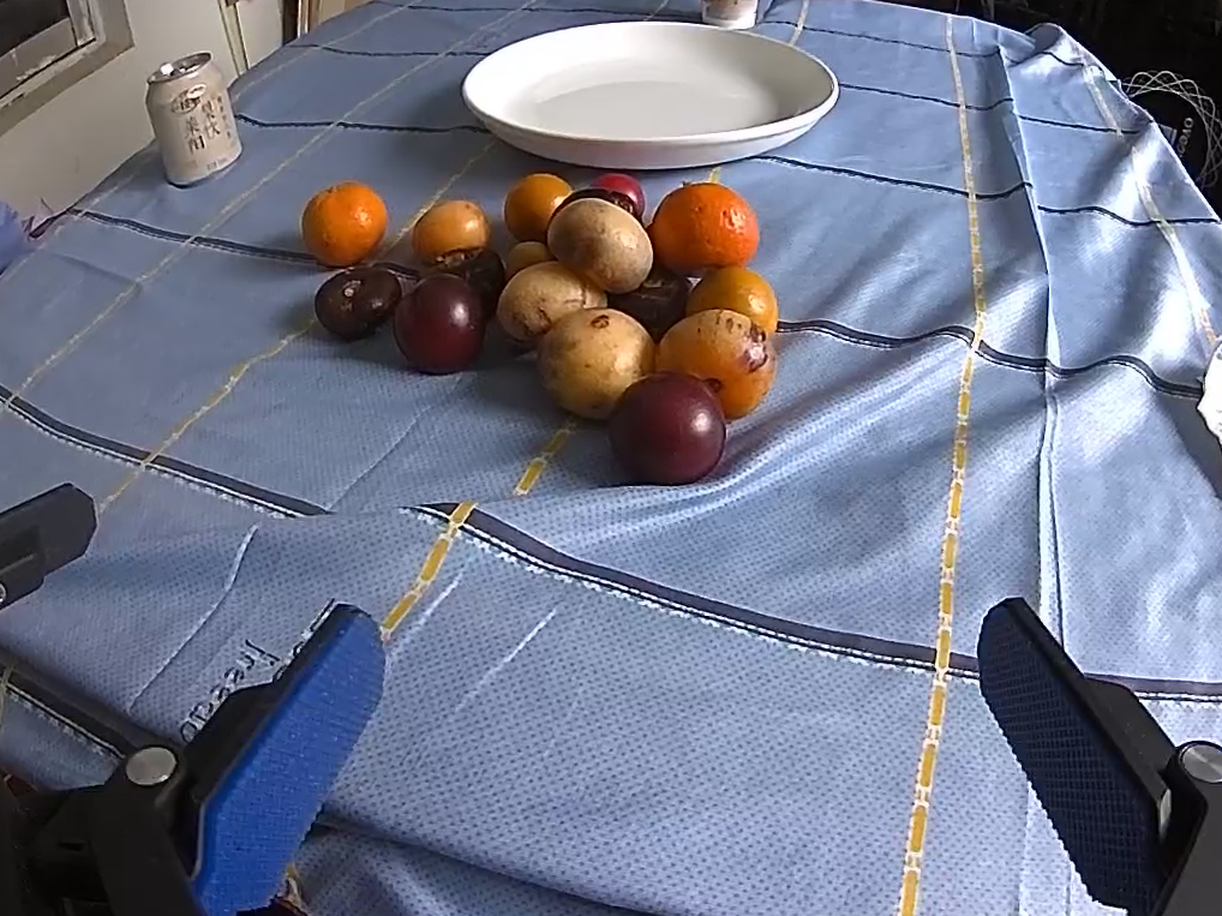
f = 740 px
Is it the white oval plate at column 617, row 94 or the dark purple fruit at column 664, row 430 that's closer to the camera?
dark purple fruit
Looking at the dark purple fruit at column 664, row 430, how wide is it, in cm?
4.0
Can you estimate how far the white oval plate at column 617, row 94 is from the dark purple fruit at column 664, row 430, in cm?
36.1
